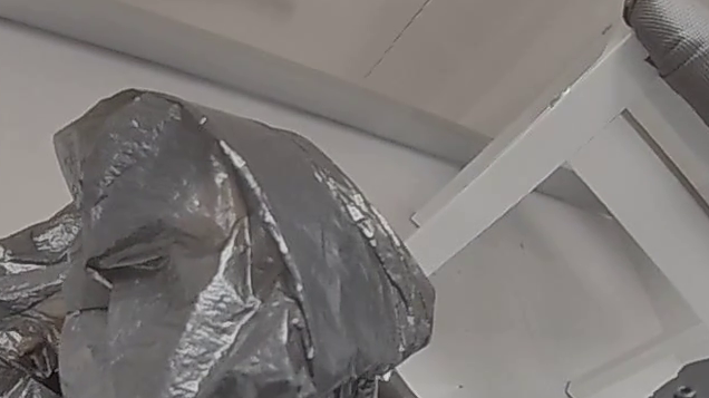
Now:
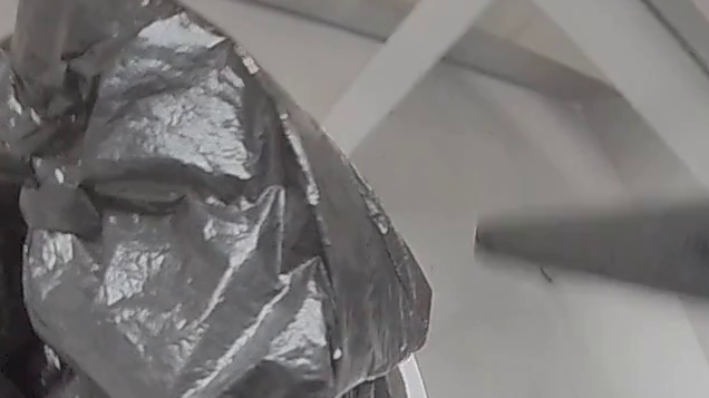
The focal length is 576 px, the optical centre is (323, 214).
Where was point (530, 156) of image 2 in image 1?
[560, 270]
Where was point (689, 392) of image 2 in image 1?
out of view
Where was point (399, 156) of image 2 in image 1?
[435, 271]
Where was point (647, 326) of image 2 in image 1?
out of view
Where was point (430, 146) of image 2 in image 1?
[465, 261]
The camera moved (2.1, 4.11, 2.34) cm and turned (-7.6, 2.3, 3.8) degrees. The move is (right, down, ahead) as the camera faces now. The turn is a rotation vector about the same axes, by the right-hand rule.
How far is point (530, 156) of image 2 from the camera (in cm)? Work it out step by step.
Match in image 1: (560, 270)
Lens distortion: too large to triangulate
Depth ≈ 94.2 cm
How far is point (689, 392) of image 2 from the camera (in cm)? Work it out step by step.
Match in image 1: out of view, so can't triangulate
Depth ≈ 85.1 cm
